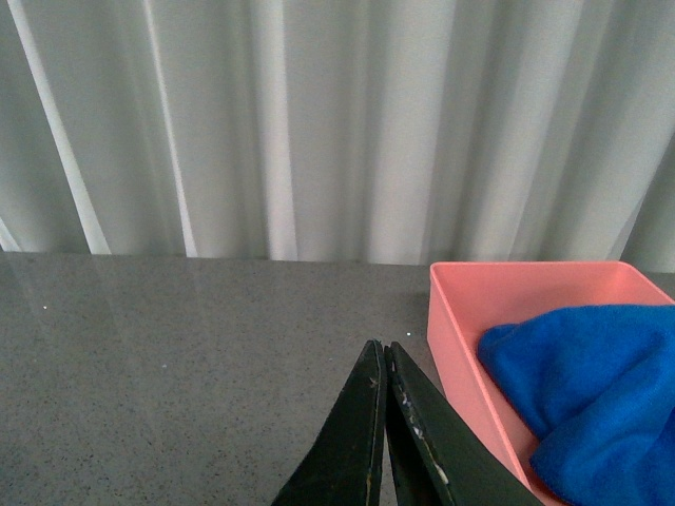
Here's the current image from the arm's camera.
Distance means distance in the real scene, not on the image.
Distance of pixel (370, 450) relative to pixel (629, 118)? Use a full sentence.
The Euclidean distance from pixel (629, 118) to pixel (370, 450) measures 64.7 centimeters.
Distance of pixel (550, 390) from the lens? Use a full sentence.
In this image, the depth of pixel (550, 390) is roughly 39.0 centimeters.
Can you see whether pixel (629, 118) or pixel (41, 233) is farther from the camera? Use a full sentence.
In terms of distance to the camera, between pixel (629, 118) and pixel (41, 233) the larger belongs to pixel (41, 233).
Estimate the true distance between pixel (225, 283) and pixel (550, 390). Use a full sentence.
The 3D distance between pixel (225, 283) and pixel (550, 390) comes to 44.0 centimeters.
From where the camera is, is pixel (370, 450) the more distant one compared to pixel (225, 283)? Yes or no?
No.
